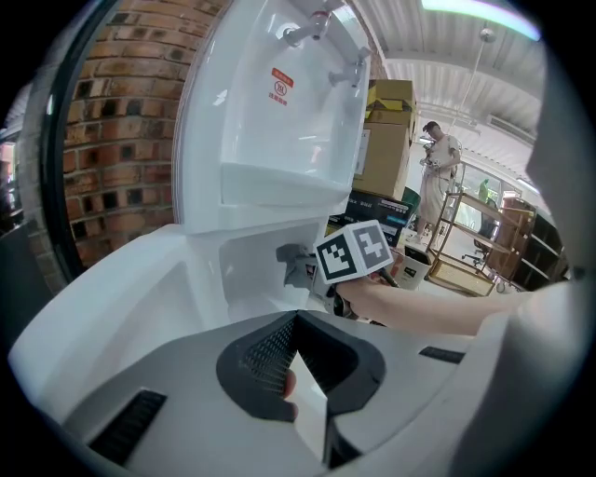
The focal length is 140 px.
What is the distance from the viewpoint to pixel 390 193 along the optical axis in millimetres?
381

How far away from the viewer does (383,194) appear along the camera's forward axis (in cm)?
39.6

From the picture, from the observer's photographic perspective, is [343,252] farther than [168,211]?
No

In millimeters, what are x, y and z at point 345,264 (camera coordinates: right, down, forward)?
(66, 39, 187)

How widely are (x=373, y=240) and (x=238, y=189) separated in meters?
0.183

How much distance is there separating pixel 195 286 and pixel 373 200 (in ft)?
1.824

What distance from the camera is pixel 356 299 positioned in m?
0.199

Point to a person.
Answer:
(438, 178)

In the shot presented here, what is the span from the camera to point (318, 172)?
27.8 centimetres

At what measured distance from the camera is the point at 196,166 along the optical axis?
81 mm

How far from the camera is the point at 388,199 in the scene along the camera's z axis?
1.468 feet

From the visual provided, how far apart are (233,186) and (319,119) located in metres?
0.232

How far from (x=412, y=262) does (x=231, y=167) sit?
804mm

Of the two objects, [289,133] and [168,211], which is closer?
[289,133]

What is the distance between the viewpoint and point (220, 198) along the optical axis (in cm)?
10.6

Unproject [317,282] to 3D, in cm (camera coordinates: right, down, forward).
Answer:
(3.5, 8.9, 25.7)

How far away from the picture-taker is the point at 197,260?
123mm

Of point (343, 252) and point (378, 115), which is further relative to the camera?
point (378, 115)
